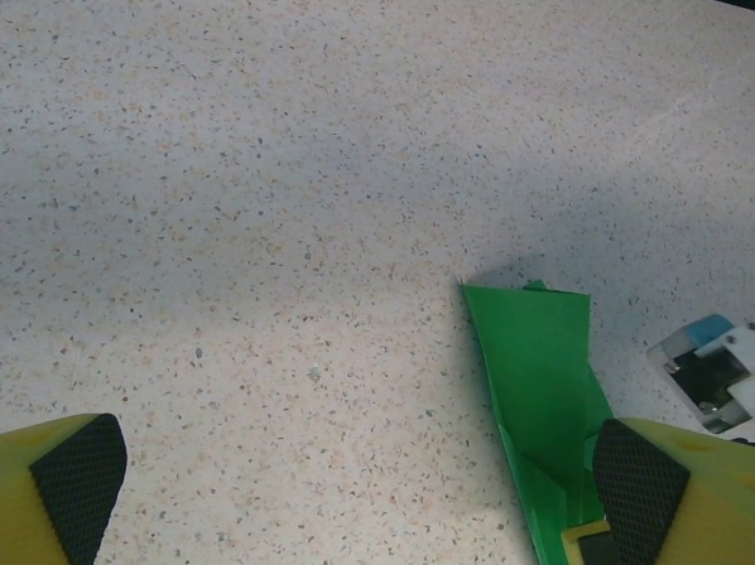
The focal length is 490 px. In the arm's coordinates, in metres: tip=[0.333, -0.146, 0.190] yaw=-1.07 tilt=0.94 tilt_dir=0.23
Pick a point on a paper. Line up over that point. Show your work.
Paper: pixel (548, 401)
Where the gripper would land: (237, 462)
Error right in the picture ~ 0.163 m
Error up in the picture ~ 0.034 m
Picture right, in the arm's axes = (cos(yaw), sin(yaw)) = (cos(-1.07), sin(-1.07)) = (0.480, -0.877)
Picture up, in the arm's axes = (-sin(yaw), cos(yaw)) = (0.877, 0.480)
Move = error right * picture right + error up * picture up = 0.163 * (0.480, -0.877) + 0.034 * (0.877, 0.480) = (0.108, -0.127) m
Goal = tip + move = (0.333, -0.146) + (0.108, -0.127) = (0.441, -0.273) m
Distance to move = sqrt(0.108**2 + (-0.127)**2) = 0.167 m
Lined up before moving (within 0.02 m)? 0.167 >= 0.02, so no
